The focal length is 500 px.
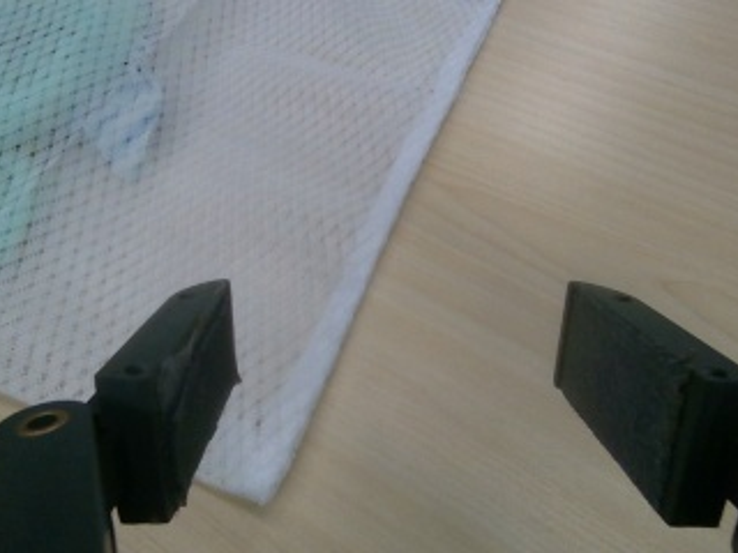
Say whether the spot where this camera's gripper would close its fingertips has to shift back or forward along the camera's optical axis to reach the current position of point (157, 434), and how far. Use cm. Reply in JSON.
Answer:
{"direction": "back", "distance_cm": 4.8}

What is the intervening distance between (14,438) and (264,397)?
0.106 metres

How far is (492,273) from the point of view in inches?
7.43

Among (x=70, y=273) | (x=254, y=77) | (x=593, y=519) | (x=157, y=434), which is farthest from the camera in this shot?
(x=254, y=77)

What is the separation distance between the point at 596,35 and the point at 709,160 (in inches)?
3.54

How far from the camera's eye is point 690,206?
205mm

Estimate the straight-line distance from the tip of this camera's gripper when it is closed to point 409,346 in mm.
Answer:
64

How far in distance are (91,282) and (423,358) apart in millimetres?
127

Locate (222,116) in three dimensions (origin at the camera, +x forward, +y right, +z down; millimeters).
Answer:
(225, -67, -73)

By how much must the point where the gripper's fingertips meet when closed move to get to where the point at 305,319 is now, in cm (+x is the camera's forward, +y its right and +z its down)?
(6.3, -2.7, 0.9)

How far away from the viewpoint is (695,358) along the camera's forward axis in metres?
0.071

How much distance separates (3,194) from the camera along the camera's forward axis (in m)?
0.195

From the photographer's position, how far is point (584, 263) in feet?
0.628

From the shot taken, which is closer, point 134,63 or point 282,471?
point 282,471

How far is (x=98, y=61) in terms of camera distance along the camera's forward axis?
217 millimetres

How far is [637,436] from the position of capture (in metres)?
0.078

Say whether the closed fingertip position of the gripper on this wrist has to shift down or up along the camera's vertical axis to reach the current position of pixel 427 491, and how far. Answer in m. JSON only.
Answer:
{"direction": "down", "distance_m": 0.058}

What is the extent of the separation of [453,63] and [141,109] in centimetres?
14.6

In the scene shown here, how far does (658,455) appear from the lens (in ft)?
0.241

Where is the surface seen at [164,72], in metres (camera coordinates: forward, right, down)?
(0.231, -0.096, -0.096)

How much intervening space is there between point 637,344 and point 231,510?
0.122 meters

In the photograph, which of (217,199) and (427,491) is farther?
(217,199)

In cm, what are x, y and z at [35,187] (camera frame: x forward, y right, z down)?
(19.9, -13.6, -3.6)

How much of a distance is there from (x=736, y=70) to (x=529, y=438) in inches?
8.33

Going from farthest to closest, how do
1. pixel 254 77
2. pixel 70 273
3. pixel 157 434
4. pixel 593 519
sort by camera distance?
1. pixel 254 77
2. pixel 70 273
3. pixel 593 519
4. pixel 157 434

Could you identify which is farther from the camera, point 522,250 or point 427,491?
point 522,250

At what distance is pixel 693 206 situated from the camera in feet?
0.671
